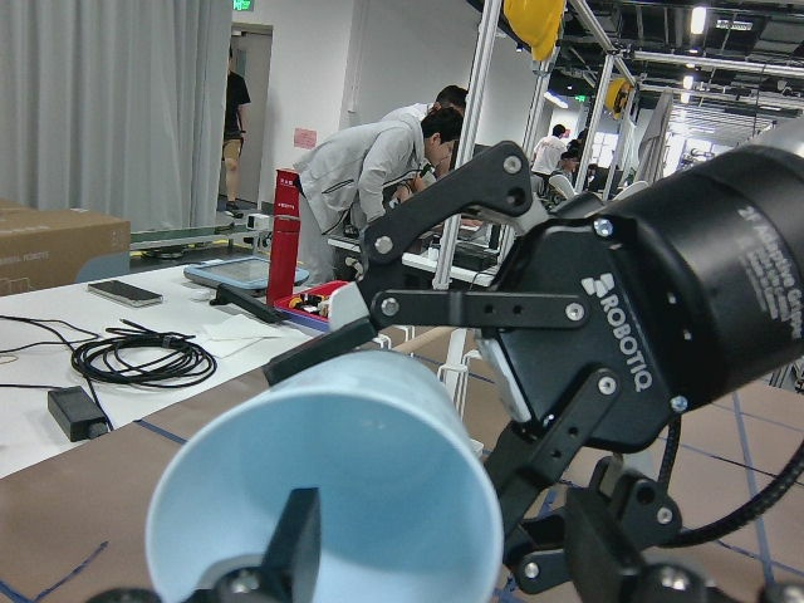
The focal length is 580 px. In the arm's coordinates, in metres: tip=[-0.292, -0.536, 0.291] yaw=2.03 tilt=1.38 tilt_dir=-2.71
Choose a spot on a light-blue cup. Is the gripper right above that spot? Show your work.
Light-blue cup: pixel (364, 427)
Going straight down, the gripper lands at: (450, 512)
Error right in the picture ~ -0.027 m
Error up in the picture ~ 0.046 m
Picture right, in the arm's axes = (cos(yaw), sin(yaw)) = (cos(2.03), sin(2.03)) = (-0.443, 0.896)
Picture up, in the arm's axes = (-sin(yaw), cos(yaw)) = (-0.896, -0.443)
Move = error right * picture right + error up * picture up = -0.027 * (-0.443, 0.896) + 0.046 * (-0.896, -0.443) = (-0.029, -0.045) m
Goal = tip + move = (-0.292, -0.536) + (-0.029, -0.045) = (-0.321, -0.581) m
Distance to move = sqrt((-0.029)**2 + (-0.045)**2) = 0.054 m
Lined up (within 0.02 m)? 0.054 >= 0.02, so no
